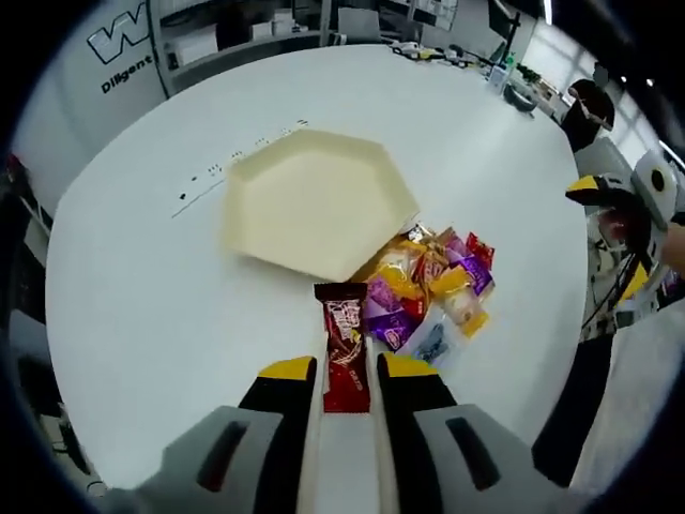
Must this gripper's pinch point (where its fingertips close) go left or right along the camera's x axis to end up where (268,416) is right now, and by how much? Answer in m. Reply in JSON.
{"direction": "left", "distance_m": 0.023}

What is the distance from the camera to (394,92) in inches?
17.26

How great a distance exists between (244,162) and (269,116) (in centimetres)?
17.7

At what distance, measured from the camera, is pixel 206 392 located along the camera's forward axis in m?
0.154

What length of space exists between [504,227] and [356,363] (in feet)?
0.945

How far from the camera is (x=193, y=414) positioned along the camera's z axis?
140 millimetres

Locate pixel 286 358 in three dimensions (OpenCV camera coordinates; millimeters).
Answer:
(-54, 90, 181)

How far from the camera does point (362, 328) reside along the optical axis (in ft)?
0.480

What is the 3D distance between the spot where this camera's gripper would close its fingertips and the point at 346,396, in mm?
49

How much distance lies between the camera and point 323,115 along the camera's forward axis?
1.155 feet

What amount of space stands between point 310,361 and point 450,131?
0.474 meters

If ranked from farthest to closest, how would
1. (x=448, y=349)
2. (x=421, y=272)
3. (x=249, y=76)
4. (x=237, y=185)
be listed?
1. (x=249, y=76)
2. (x=237, y=185)
3. (x=421, y=272)
4. (x=448, y=349)

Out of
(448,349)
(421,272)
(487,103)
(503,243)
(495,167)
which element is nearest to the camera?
(448,349)

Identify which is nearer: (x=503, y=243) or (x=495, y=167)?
(x=503, y=243)

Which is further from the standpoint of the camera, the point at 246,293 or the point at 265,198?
the point at 265,198

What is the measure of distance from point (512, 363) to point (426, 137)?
378 mm

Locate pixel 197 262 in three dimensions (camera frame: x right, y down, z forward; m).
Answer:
(-0.165, 0.007, 0.211)

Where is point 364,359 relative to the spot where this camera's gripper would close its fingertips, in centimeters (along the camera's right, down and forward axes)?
(1.4, 1.7, 1.4)

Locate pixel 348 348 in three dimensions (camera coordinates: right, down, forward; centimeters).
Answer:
(0.1, 6.1, 14.1)

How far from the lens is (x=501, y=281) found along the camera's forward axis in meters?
0.234

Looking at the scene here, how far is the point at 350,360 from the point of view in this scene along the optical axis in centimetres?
13.9

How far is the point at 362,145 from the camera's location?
274mm

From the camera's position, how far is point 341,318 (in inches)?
5.95

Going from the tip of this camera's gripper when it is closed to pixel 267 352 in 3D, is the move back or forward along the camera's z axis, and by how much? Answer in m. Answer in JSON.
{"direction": "forward", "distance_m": 0.057}

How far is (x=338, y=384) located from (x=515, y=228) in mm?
328

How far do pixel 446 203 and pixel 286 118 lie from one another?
1.008ft

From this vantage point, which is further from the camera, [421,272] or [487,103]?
[487,103]
